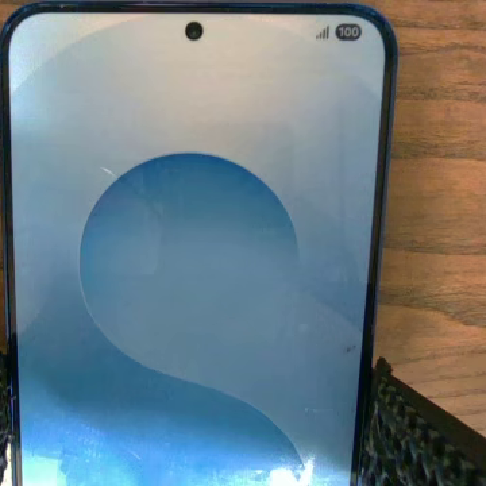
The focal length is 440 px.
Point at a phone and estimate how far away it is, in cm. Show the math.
Position in the image: (196, 114)
Endpoints: (4, 244), (380, 244)
Apparent size = 380 - 4 = 376 px
Physical size ≈ 7.5 cm
Distance from the camera = focal length * physical size / apparent size = 440 * 7.5 / 376 = 8.8 cm
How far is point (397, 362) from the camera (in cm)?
11.7
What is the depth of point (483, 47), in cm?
11.0
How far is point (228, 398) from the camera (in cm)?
9.0
